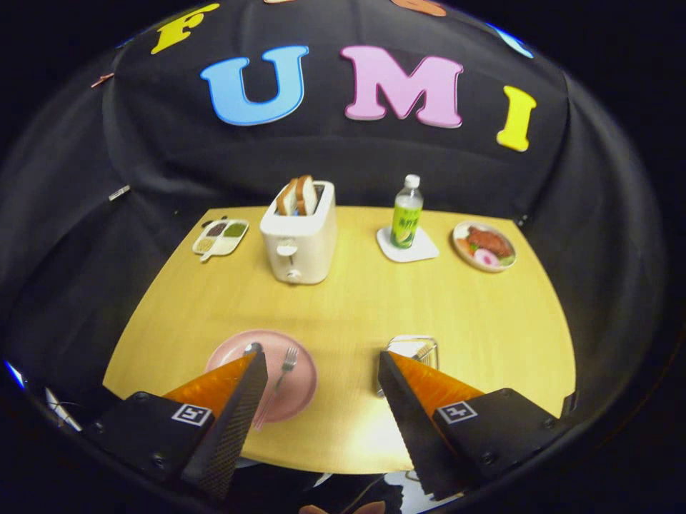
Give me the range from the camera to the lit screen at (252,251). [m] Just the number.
can't see any lit screen

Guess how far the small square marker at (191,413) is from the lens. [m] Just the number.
0.054

